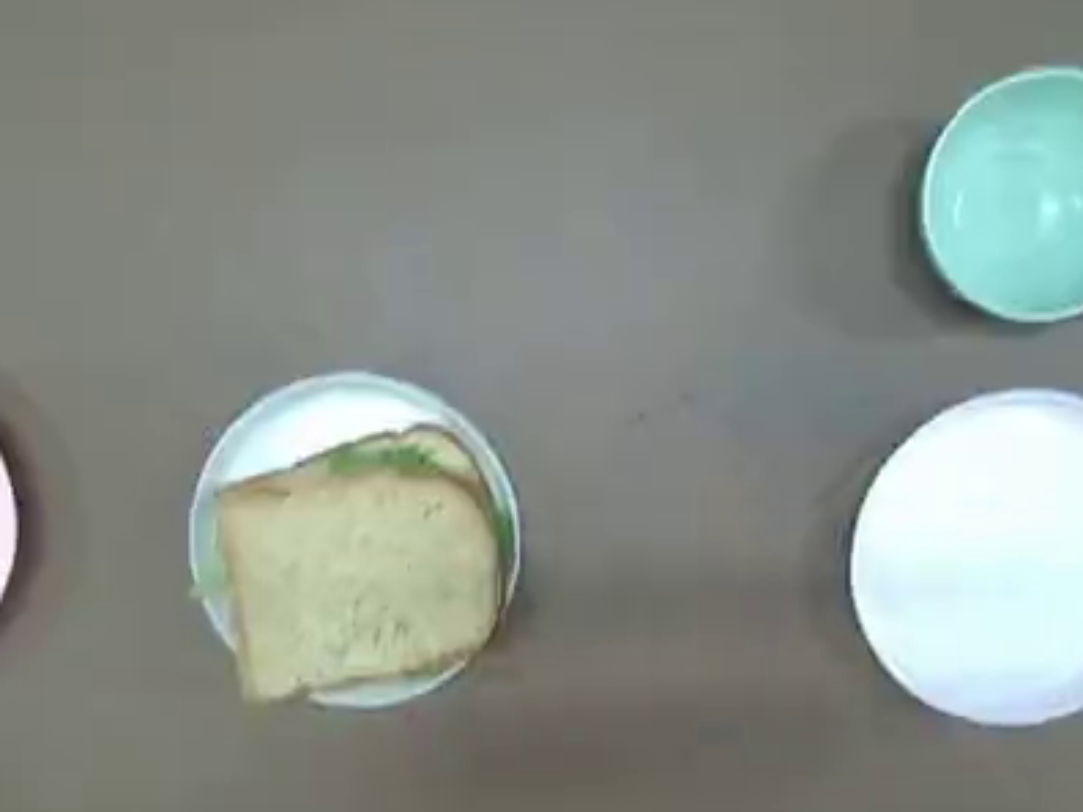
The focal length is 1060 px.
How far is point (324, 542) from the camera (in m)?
0.569
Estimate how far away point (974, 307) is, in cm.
57.8
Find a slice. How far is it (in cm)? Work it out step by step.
Location: (365, 578)
Opposite edges: (233, 595), (498, 554)
Size in pixels = √((498 − 233)² + (595 − 554)²) = 268 px
Physical size ≈ 14.3 cm
Distance from the camera = focal length × physical size ÷ size in pixels = 1060 × 14.3 ÷ 268 = 56.6 cm
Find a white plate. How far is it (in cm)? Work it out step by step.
Location: (1021, 531)
Opposite edges: (1020, 392), (1020, 723)
Size in pixels = 723 − 392 = 331 px
Physical size ≈ 18.5 cm
Distance from the camera = focal length × physical size ÷ size in pixels = 1060 × 18.5 ÷ 331 = 59.2 cm
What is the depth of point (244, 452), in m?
0.593
